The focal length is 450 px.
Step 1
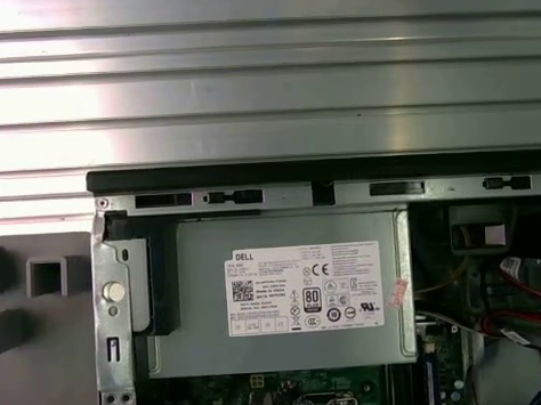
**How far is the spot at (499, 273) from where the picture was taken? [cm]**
33 cm.

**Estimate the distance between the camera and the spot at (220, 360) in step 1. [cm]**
22 cm.

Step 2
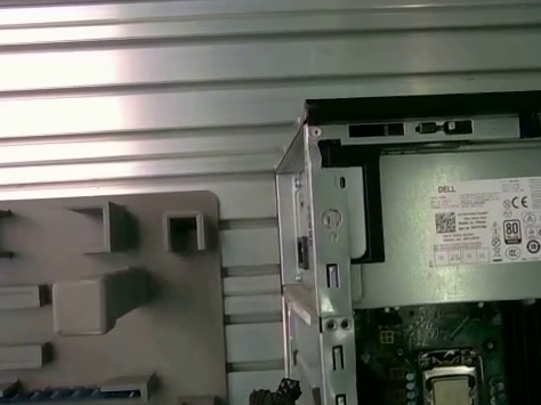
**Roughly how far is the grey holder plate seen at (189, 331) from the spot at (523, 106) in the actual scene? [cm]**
28 cm.

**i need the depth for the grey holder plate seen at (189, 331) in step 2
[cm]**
36 cm.

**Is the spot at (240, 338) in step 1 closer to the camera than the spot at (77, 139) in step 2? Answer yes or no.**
Yes.

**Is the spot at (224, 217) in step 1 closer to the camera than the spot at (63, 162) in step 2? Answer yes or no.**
Yes.

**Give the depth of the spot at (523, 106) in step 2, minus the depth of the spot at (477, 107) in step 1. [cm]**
-18 cm.

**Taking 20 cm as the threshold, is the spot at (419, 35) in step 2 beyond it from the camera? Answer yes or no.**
Yes.

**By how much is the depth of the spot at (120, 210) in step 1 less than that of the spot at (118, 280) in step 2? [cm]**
7 cm.

